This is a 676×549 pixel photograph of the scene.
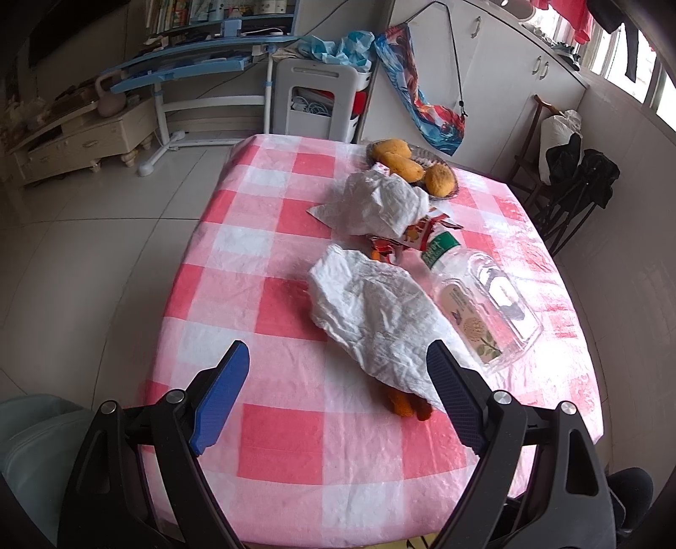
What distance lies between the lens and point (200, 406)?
0.067 meters

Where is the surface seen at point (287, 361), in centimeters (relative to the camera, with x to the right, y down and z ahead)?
(-3.6, 6.3, 18.1)

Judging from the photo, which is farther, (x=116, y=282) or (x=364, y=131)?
(x=364, y=131)

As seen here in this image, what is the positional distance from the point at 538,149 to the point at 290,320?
1.612 metres

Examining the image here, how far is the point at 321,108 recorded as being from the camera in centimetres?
96.7

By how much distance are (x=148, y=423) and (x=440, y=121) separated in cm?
129.1

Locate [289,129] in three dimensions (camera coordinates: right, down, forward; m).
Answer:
(-0.213, -0.663, 1.050)

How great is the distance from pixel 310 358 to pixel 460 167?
4.669ft

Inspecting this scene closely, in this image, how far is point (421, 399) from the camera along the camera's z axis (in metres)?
0.158

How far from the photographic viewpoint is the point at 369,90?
0.924 m

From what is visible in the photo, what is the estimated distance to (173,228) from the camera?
0.782 meters

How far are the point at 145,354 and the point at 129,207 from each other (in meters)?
0.664

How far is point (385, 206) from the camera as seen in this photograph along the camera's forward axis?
0.234 metres

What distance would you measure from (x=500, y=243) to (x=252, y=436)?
367mm

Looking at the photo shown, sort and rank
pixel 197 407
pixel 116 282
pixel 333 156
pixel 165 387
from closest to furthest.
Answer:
pixel 197 407, pixel 165 387, pixel 333 156, pixel 116 282

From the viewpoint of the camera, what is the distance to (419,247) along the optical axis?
0.231 metres

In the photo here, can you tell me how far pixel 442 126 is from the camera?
3.246ft

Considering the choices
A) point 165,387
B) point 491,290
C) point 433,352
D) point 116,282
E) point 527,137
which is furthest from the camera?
point 527,137

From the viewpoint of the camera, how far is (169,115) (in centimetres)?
106.2

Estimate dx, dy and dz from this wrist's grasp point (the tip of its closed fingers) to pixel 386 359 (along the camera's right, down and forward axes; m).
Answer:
(0.034, 0.021, 0.033)

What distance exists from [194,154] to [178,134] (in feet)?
0.855

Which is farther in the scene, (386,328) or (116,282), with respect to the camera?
(116,282)

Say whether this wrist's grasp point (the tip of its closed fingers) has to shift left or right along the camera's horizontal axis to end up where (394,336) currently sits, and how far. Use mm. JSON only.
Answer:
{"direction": "right", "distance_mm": 39}

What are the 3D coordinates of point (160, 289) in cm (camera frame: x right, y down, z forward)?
(-51.7, 4.2, 64.0)

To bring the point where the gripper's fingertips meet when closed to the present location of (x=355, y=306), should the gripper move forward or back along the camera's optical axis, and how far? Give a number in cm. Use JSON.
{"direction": "forward", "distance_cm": 6.4}

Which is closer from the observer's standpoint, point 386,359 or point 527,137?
point 386,359

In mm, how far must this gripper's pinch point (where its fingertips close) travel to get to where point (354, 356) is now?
51
